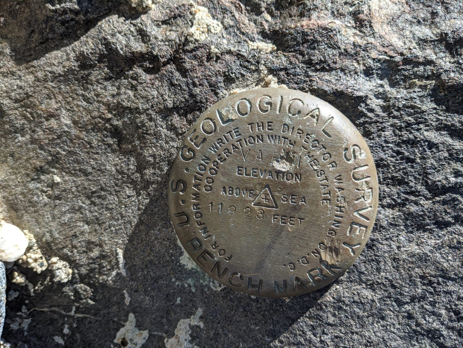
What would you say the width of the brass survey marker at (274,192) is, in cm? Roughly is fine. About 9 centimetres
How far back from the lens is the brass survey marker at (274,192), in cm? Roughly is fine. About 17 centimetres
